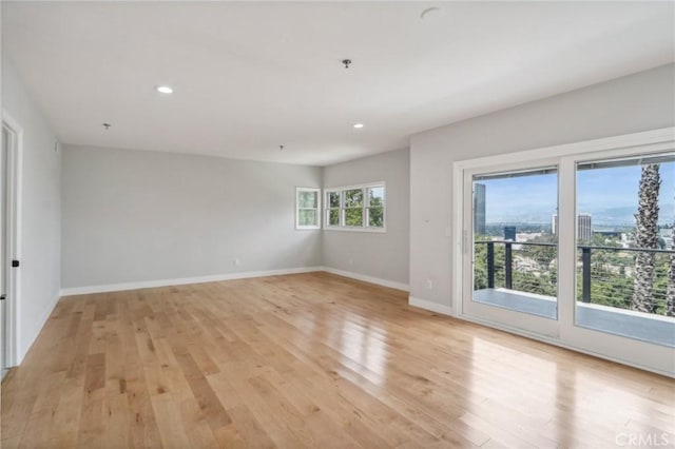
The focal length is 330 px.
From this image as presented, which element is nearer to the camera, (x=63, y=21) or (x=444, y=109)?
(x=63, y=21)

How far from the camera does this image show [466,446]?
77.3 inches

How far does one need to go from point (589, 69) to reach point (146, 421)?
14.4ft

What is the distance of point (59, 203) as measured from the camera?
5.59m

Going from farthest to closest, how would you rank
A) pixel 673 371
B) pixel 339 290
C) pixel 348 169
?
pixel 348 169, pixel 339 290, pixel 673 371

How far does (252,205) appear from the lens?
7559mm

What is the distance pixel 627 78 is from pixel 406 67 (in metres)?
2.02

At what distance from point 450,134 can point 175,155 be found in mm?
5245

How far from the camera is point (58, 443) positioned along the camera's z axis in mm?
1990

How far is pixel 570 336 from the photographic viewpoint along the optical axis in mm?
3428

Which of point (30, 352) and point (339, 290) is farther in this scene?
point (339, 290)

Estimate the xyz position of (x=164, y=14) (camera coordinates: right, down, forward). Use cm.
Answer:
(-110, -134, 213)

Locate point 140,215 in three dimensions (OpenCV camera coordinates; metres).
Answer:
(-3.77, -0.17, 6.41)

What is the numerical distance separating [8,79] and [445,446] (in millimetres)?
4195

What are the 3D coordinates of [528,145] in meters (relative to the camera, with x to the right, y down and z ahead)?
(2.14, -0.88, 3.74)

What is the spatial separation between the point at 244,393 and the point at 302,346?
1017 mm

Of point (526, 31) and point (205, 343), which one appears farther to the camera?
point (205, 343)

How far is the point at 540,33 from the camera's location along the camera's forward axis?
7.72 ft

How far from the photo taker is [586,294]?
3.39 metres

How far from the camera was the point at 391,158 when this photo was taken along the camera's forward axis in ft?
21.5

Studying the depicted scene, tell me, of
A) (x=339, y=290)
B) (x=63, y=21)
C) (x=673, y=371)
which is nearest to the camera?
(x=63, y=21)

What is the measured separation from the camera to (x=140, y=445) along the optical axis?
197 centimetres

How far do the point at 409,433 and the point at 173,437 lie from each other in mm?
1447
